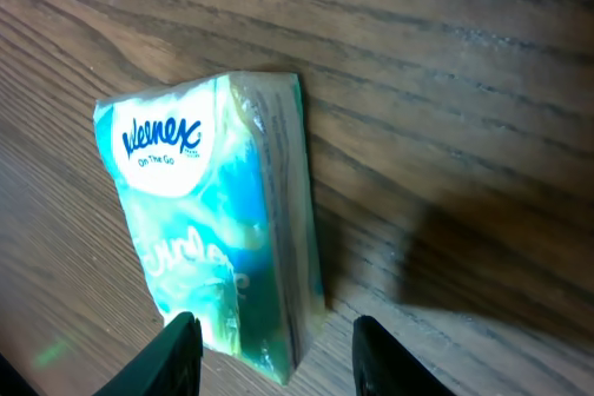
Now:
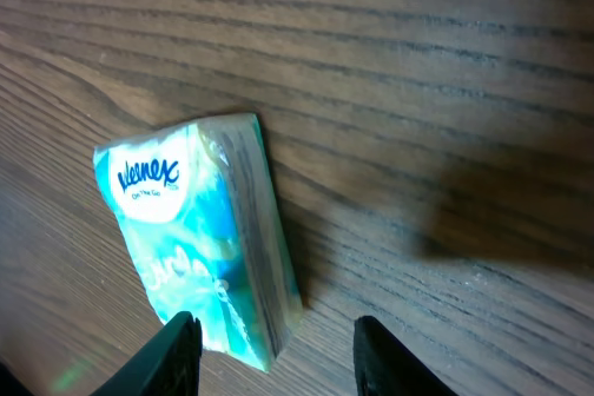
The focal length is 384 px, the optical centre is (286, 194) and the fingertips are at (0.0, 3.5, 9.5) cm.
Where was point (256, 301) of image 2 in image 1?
[280, 302]
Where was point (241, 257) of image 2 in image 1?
[267, 247]
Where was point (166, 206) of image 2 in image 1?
[181, 177]
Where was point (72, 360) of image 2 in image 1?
[55, 336]
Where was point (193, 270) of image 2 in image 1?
[207, 257]
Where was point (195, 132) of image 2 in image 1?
[225, 86]
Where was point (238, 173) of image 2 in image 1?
[273, 144]
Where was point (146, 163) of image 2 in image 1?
[160, 122]
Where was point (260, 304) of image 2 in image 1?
[284, 306]
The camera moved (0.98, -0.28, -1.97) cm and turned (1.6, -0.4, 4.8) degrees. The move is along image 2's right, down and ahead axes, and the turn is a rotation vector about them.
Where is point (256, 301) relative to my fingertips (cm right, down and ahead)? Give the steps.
Same point in image 1: (280, 302)
Lens distortion: small
With the camera's turn undone = (280, 302) rotated by (-1.6, 0.4, -4.8) degrees = (292, 314)
Parallax in x = 292 − 256 = 36 px
Pixels from centre = 292 − 286 = 6 px
Depth = (focal length × move right − pixels from centre × move ahead) / parallax = (384 × 0.98 − 6 × (-1.97)) / 36 = (376.32 − (-11.82)) / 36 = 388.14 / 36 = 10.8 cm
Right of the camera = (x − centre x) × depth / focal length = (256 − 286) × 10.8 / 384 = -0.8 cm
Down from the camera = (y − centre y) × depth / focal length = (301 − 194) × 10.8 / 384 = 3.0 cm
Offset = (right, down, depth) − fingertips = (-0.8, 3.0, 10.8) − (0.0, 3.5, 9.5) = (-0.8, -0.5, 1.3) cm
Between the fingers? maybe
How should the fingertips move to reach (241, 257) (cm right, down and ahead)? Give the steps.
Same point in image 1: (267, 247)
Lens distortion: small
With the camera's turn undone = (267, 247) rotated by (-1.6, 0.4, -4.8) degrees = (275, 259)
Parallax in x = 275 − 241 = 34 px
Pixels from centre = 275 − 286 = -11 px
Depth = (focal length × move right − pixels from centre × move ahead) / parallax = (384 × 0.98 − (-11) × (-1.97)) / 34 = (376.32 − 21.67) / 34 = 354.65 / 34 = 10.4 cm
Right of the camera = (x − centre x) × depth / focal length = (241 − 286) × 10.4 / 384 = -1.2 cm
Down from the camera = (y − centre y) × depth / focal length = (257 − 194) × 10.4 / 384 = 1.7 cm
Offset = (right, down, depth) − fingertips = (-1.2, 1.7, 10.4) − (0.0, 3.5, 9.5) = (-1.2, -1.8, 0.9) cm
Between the fingers? no
